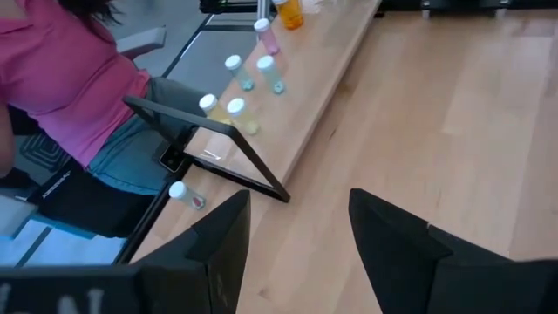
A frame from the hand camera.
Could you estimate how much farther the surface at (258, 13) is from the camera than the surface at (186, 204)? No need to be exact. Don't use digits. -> one hundred twenty-five millimetres
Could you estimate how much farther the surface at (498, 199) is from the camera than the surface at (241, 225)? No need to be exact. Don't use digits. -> two hundred thirty-seven millimetres
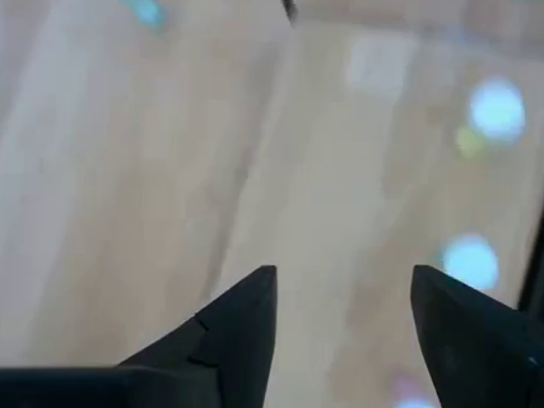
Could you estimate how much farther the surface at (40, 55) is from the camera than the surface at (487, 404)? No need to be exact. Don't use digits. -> three hundred forty-nine millimetres
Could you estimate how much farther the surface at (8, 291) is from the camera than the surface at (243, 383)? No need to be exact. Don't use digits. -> three hundred thirteen millimetres
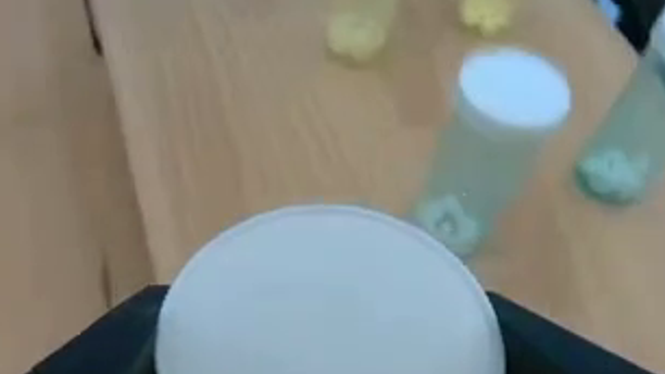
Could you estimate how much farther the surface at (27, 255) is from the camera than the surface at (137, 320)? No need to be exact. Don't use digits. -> one hundred fifty-two millimetres
